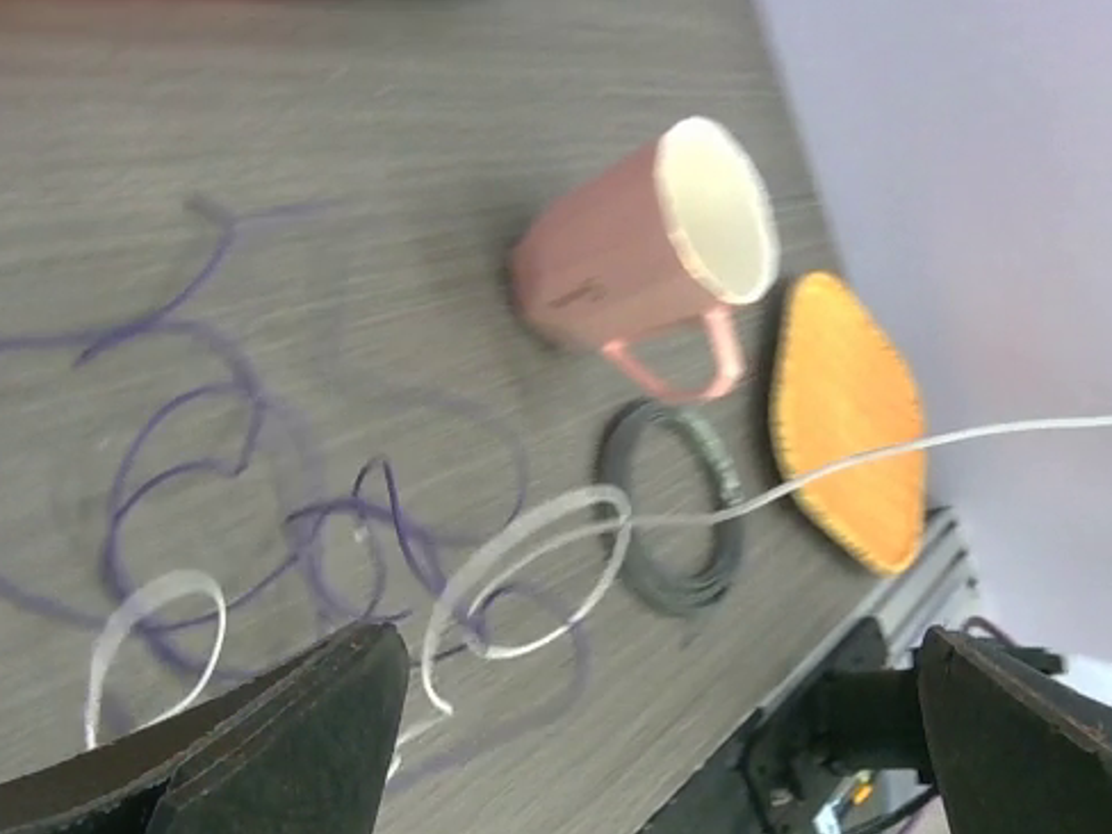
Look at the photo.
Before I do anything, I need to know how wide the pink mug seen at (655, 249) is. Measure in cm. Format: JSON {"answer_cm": 9.8}
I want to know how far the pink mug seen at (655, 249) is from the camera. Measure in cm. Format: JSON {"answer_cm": 37.4}
